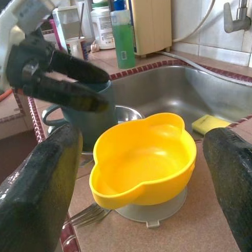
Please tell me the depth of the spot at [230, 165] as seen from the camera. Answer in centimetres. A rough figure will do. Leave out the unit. 7
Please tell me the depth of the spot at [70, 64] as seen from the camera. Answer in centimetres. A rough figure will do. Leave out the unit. 27
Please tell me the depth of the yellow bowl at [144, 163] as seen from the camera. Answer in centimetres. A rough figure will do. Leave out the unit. 26
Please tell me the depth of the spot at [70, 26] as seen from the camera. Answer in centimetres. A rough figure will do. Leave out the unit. 97
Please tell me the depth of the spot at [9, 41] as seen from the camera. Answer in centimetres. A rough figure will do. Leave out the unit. 20
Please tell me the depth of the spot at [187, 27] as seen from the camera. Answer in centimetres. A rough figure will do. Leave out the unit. 73
